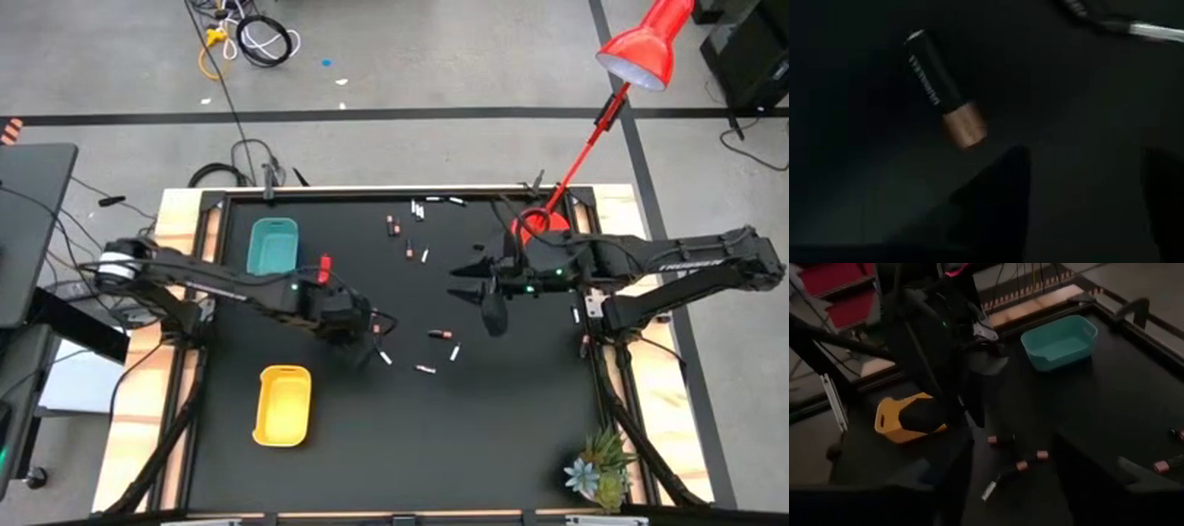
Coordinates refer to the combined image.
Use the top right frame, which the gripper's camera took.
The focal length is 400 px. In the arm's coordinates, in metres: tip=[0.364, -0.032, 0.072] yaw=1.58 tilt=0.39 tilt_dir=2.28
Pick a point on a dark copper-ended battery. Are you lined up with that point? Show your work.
Dark copper-ended battery: pixel (945, 91)
Where the gripper would land: (1021, 123)
Gap right in the picture ≈ -0.033 m
Gap up in the picture ≈ 0.015 m
Picture right, in the arm's axes = (cos(yaw), sin(yaw)) = (cos(1.58), sin(1.58)) = (-0.009, 1.000)
Picture up, in the arm's axes = (-sin(yaw), cos(yaw)) = (-1.000, -0.009)
Move = gap right * picture right + gap up * picture up = -0.033 * (-0.009, 1.000) + 0.015 * (-1.000, -0.009) = (-0.015, -0.033) m
Target = tip + move = (0.364, -0.032) + (-0.015, -0.033) = (0.349, -0.065) m
Length of the move = sqrt((-0.015)^2 + (-0.033)^2) = 0.036 m
Lined up (within 0.02 m)? 0.036 >= 0.02, so no
